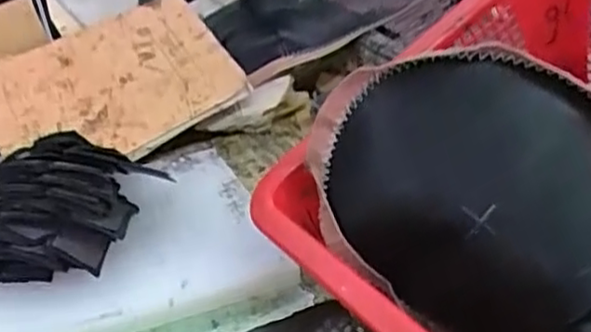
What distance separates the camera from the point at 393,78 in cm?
42.5

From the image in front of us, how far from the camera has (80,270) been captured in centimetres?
48.9

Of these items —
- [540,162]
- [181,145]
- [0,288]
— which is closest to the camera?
[540,162]

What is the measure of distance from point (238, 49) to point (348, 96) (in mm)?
396

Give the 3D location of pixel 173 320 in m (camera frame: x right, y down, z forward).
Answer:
(-0.090, 0.114, 0.491)

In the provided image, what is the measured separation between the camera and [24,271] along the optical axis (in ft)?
1.591

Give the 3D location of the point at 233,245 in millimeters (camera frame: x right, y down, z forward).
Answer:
(-50, 63, 543)

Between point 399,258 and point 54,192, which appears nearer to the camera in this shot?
point 399,258

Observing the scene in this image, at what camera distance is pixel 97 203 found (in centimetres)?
49.9

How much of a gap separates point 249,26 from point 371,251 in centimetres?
46.2

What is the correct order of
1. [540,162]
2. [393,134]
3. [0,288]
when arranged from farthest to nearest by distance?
[0,288] → [393,134] → [540,162]

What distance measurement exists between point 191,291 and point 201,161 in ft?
0.599

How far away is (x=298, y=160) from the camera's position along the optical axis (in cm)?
46.7

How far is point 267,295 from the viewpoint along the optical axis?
0.511 metres

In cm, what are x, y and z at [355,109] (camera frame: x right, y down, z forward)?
(3.7, -3.5, 43.8)

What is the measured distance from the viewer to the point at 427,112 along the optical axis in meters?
0.406

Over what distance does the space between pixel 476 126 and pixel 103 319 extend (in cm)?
27.9

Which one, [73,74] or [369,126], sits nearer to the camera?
[369,126]

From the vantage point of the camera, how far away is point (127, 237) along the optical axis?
0.517 m

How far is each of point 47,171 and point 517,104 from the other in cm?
33.8

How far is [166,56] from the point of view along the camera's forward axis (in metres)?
0.777

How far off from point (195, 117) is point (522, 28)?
339mm
